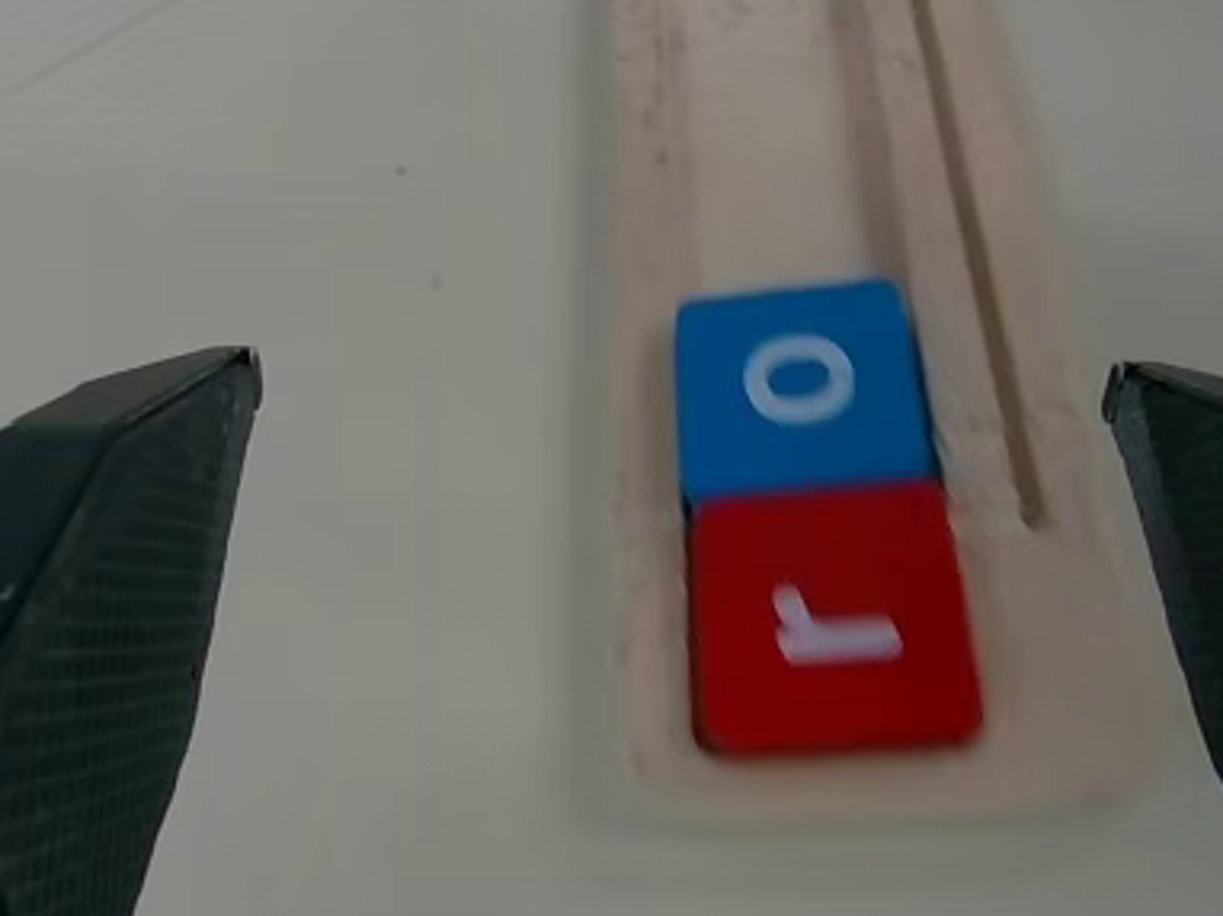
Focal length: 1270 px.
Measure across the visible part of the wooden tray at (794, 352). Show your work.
Actual span ≈ 6.8 cm
Edge pixels: (613, 368), (1060, 330)
Apparent span = √((1060 − 613)² + (368 − 330)²) = 449 px
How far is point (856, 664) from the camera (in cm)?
15.4
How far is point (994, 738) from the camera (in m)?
0.15
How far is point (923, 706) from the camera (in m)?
0.15
